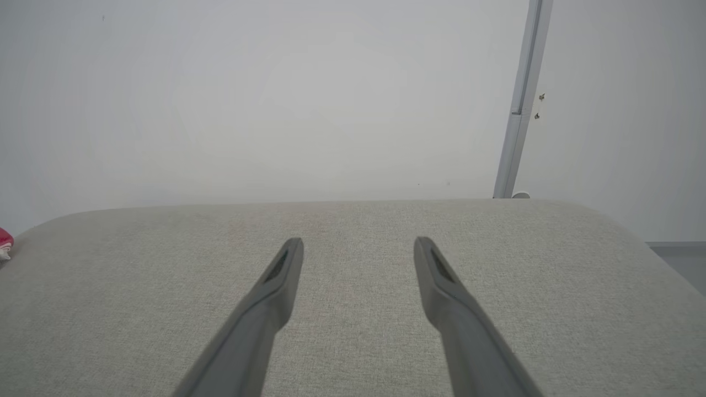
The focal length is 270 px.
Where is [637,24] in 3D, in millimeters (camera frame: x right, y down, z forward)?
(547, -328, 478)

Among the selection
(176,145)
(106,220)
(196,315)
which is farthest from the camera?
(176,145)

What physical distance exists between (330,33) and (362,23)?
6.0 cm

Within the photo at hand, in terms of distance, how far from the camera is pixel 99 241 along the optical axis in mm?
420

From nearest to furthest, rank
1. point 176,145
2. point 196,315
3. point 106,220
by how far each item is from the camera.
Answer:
point 196,315, point 106,220, point 176,145

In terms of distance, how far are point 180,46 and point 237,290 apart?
1.615 ft

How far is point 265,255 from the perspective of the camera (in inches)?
13.47

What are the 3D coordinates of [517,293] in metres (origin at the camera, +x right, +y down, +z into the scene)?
(0.169, 0.097, 0.272)

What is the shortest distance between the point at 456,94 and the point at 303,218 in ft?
1.241

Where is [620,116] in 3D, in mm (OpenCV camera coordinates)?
(582, -175, 561)

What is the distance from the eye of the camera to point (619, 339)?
0.738 feet

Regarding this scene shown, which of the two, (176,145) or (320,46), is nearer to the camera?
(320,46)

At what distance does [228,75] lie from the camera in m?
0.533

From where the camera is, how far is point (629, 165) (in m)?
0.610

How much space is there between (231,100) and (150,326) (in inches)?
17.26

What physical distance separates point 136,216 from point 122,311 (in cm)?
26.3

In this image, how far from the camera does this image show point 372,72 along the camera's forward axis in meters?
0.516

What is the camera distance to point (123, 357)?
241 mm

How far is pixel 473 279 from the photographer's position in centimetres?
28.9

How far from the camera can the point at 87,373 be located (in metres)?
0.231

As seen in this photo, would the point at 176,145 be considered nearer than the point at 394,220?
No

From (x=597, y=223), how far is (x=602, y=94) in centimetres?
33.8

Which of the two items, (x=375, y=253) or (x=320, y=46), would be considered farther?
(x=320, y=46)
